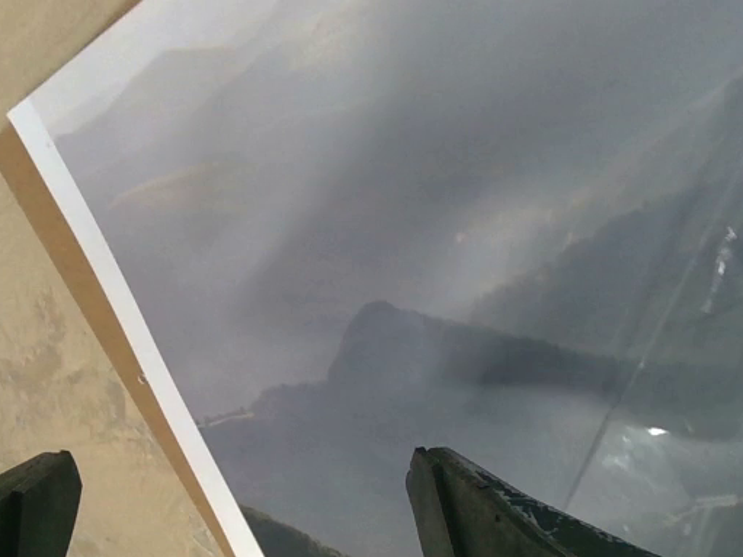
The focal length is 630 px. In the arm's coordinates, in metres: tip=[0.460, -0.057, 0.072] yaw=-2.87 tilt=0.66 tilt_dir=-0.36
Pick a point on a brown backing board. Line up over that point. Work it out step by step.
Brown backing board: pixel (44, 218)
Spot straight below the gripper: (338, 379)
Error right in the picture ≈ -0.117 m
Error up in the picture ≈ 0.032 m
Picture right, in the arm's axes = (cos(yaw), sin(yaw)) = (cos(-2.87), sin(-2.87)) = (-0.963, -0.268)
Picture up, in the arm's axes = (-sin(yaw), cos(yaw)) = (0.268, -0.963)
Move = error right · picture right + error up · picture up = -0.117 · (-0.963, -0.268) + 0.032 · (0.268, -0.963) = (0.121, 0.001) m
New position = tip + move = (0.460, -0.057) + (0.121, 0.001) = (0.581, -0.056) m
Length of the move = √(0.121² + 0.001²) = 0.121 m
Lined up before the move (within 0.02 m)? 0.121 ≥ 0.02, so no
